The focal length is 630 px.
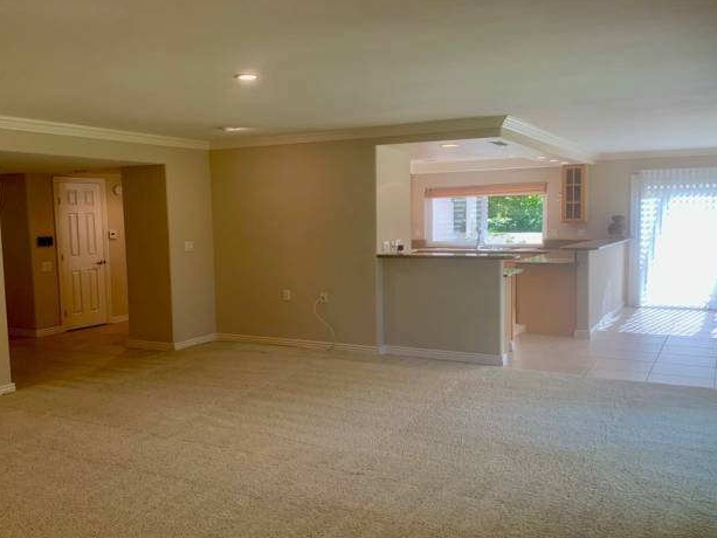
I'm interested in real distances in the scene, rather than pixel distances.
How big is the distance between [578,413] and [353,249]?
281 centimetres

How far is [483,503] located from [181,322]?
4479 millimetres

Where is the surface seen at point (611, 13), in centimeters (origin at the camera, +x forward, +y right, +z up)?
(283, 109, 111)

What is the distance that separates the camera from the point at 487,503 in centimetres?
317

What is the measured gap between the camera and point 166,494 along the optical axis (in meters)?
3.24

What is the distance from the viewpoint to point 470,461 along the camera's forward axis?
3703 mm

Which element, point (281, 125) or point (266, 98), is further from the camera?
point (281, 125)

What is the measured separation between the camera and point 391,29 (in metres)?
2.94

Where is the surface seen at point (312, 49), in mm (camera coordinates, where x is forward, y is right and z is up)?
(3220, -236, 1123)

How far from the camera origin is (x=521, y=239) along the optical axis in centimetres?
1062

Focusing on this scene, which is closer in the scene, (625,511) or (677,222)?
(625,511)

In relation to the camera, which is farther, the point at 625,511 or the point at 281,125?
the point at 281,125

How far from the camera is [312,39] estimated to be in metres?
3.03

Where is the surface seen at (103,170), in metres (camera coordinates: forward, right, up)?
(7.61, -3.16, 1.22)

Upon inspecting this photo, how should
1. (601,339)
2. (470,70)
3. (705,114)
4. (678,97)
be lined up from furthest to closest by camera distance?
(601,339), (705,114), (678,97), (470,70)

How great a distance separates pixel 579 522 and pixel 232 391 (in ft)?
9.79

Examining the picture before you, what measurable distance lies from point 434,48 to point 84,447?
10.4 ft

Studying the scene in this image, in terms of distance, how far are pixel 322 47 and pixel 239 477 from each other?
233cm

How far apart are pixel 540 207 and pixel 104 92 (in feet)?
26.2

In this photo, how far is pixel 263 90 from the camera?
4228 mm

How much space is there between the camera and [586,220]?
9.96 metres

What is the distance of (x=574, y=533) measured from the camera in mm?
2869

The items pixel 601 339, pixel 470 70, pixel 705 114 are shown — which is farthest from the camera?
pixel 601 339
